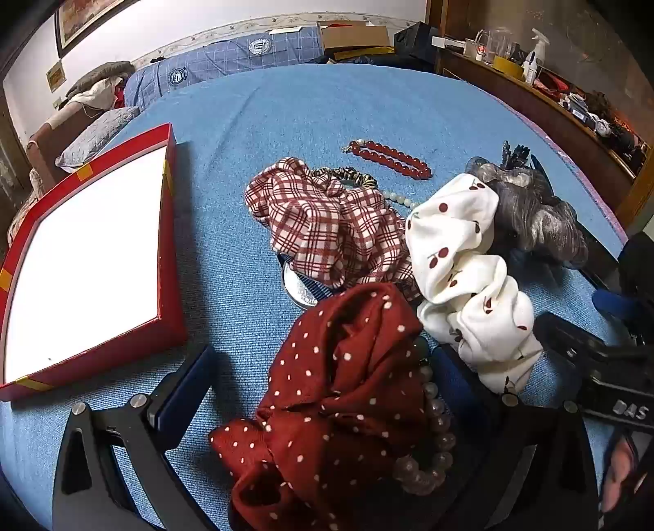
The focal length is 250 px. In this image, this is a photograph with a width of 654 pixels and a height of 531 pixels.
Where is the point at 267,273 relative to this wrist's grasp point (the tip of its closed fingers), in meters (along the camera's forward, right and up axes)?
(0.005, -0.031, 0.035)

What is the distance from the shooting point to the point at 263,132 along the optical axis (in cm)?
23.6

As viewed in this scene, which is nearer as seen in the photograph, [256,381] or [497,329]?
[497,329]

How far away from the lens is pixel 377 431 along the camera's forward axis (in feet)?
0.204

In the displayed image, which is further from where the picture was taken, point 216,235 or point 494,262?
point 216,235

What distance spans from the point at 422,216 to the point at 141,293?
0.156 meters

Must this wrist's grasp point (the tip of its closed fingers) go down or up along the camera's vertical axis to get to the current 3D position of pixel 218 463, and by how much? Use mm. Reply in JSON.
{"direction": "down", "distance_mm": 50}

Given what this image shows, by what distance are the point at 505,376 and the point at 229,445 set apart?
9.7 centimetres

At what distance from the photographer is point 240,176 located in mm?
189

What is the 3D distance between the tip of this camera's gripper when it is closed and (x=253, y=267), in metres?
0.056

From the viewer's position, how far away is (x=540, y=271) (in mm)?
139

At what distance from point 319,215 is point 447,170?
178 millimetres

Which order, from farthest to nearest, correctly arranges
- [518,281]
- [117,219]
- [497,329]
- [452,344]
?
[117,219] → [518,281] → [452,344] → [497,329]

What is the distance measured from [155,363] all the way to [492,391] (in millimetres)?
151

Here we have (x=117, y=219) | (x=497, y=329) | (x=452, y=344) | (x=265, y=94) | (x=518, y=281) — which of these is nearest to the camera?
(x=497, y=329)

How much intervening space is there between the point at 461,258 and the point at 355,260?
40 mm

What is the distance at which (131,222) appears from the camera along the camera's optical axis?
0.156 metres

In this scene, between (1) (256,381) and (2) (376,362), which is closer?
(2) (376,362)

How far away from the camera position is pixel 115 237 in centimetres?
14.7

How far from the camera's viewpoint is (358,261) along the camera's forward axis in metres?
0.094

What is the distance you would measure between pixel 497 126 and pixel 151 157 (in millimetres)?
508

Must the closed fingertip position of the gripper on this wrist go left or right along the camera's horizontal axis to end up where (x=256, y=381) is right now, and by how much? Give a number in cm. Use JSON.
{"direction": "left", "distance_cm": 3.1}

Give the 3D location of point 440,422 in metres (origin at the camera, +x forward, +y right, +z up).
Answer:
(0.076, 0.043, -0.056)

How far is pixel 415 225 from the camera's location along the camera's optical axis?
8.7 centimetres

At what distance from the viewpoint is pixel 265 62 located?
3.528ft

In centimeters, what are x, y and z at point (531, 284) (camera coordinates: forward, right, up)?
(13.3, 14.6, -0.8)

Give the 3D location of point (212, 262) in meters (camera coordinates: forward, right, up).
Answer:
(0.140, -0.068, 0.006)
